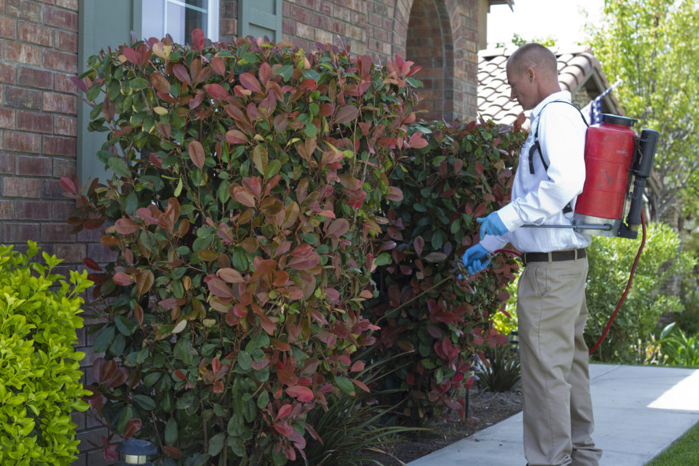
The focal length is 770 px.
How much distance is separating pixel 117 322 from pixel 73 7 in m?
1.63

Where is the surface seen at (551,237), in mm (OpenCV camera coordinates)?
(1015, 21, 3869)

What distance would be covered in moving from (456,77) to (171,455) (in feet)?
17.7

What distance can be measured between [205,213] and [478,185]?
217cm

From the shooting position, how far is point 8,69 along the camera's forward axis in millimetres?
3502

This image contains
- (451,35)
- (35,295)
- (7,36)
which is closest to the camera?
(35,295)

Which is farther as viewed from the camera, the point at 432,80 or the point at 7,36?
the point at 432,80

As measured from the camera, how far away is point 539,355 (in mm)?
3842

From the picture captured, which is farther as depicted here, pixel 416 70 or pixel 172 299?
pixel 416 70

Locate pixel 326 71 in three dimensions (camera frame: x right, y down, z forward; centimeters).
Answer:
(-10, -72, 341)

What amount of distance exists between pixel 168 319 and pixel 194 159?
0.69 meters

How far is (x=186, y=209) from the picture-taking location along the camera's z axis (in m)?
3.15

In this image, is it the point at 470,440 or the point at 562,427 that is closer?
the point at 562,427

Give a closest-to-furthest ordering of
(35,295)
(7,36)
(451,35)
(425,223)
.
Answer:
(35,295)
(7,36)
(425,223)
(451,35)

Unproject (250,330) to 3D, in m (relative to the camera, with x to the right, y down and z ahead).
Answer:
(-0.41, 0.40, 3.20)

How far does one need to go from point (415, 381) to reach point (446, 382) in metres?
0.24

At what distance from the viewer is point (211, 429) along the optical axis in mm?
3359

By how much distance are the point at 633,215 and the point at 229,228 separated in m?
2.10

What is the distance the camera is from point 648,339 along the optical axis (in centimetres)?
1311

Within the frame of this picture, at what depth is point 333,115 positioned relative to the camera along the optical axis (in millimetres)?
3447

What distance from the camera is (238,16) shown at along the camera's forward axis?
15.9ft

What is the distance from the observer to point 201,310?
3.14 meters

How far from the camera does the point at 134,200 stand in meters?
3.21
